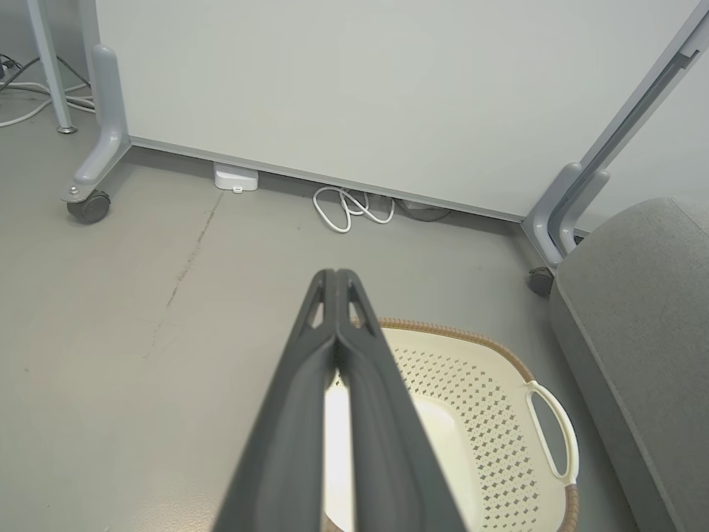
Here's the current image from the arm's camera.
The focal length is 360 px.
Is the spot at (453, 299) further back in the scene than the spot at (447, 346)? Reply YES or NO.
Answer:
YES
Is the spot at (609, 388) further back in the scene than the spot at (504, 50)? Reply YES or NO.
Answer:
NO
Is the spot at (457, 427) further back in the scene than the spot at (336, 236)? Reply YES or NO.
Answer:
NO
